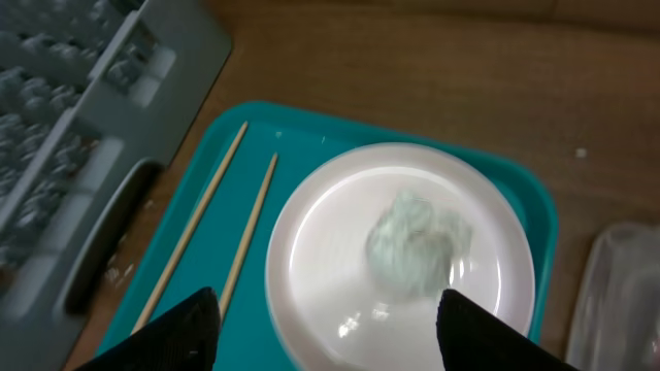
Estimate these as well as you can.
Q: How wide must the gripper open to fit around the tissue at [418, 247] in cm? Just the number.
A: 6.3
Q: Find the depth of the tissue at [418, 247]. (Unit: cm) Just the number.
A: 25.1
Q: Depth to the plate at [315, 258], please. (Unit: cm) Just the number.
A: 26.4
